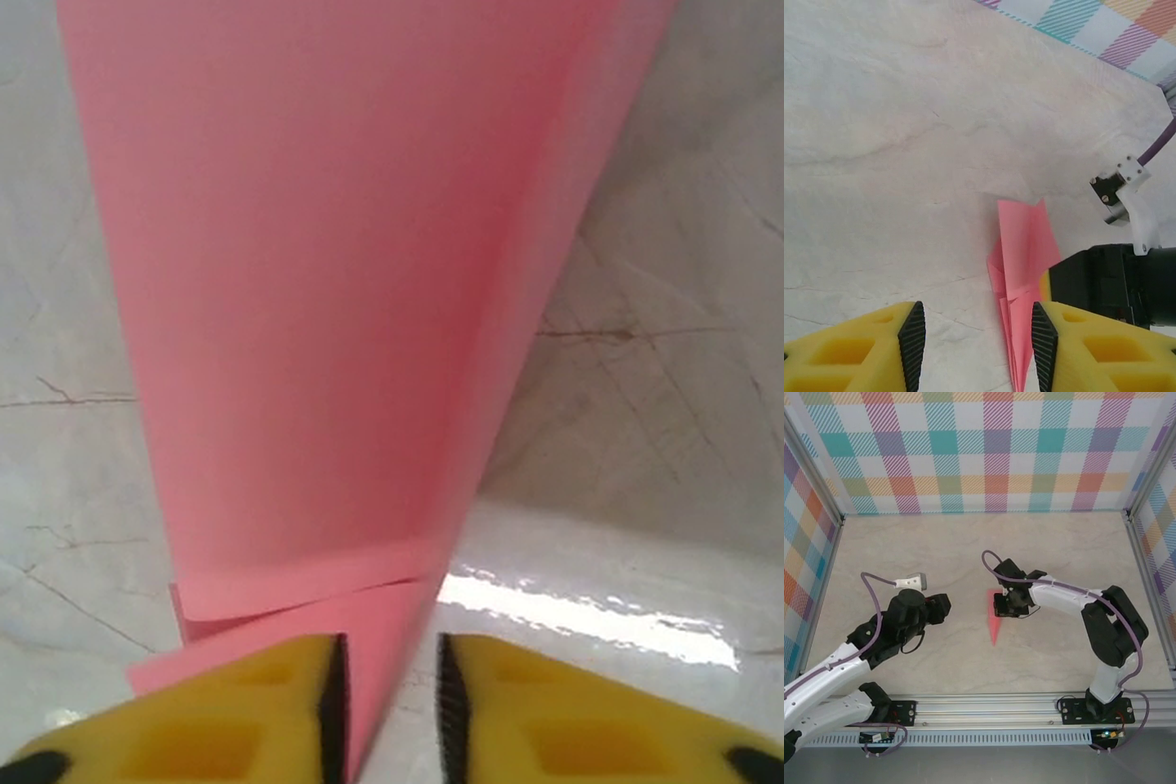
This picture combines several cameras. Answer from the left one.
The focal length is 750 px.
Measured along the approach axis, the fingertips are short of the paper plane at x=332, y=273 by 4.1 cm.
